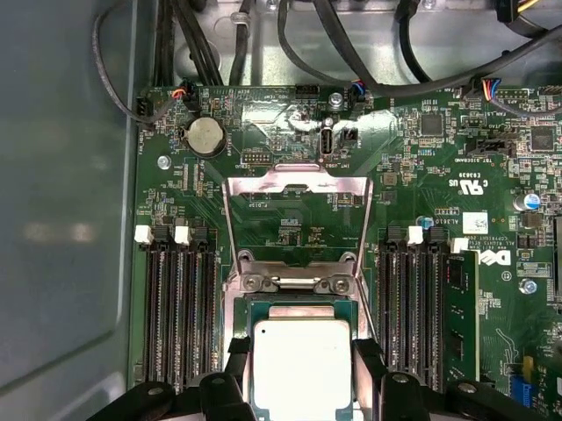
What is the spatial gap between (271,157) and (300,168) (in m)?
0.061

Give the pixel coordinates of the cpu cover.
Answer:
[298, 184]

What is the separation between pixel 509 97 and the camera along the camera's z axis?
0.611ft

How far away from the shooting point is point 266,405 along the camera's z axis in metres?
0.145

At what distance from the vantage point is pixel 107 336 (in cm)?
17.2

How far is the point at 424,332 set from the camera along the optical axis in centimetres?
17.8

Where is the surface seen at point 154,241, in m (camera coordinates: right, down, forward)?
(-0.066, 0.014, 0.179)

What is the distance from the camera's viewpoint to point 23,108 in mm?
117

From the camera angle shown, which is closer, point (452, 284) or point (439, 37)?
point (452, 284)

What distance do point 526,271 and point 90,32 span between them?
0.797 ft

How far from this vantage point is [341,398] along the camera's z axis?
0.145m

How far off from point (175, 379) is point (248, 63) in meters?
0.186

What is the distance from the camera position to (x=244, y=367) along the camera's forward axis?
120 mm

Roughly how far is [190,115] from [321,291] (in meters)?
0.120

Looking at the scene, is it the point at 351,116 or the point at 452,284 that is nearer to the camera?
the point at 452,284

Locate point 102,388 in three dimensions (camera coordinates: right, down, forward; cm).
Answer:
(-8.8, 8.5, 16.9)

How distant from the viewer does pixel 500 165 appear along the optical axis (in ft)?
0.604

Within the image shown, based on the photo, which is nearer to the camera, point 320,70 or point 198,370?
point 198,370
